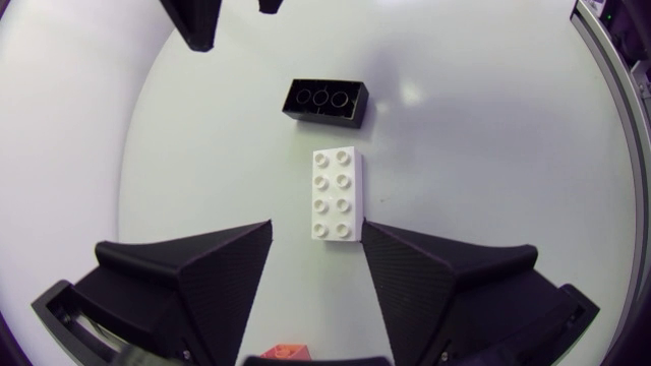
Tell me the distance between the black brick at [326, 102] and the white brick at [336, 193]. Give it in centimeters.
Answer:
6.9 centimeters
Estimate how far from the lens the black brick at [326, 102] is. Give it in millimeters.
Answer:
171 millimeters
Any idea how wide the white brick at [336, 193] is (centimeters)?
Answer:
3.7 centimeters
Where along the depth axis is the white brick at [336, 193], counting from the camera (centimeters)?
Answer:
16.5 centimeters
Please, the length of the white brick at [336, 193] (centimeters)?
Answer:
6.7 centimeters
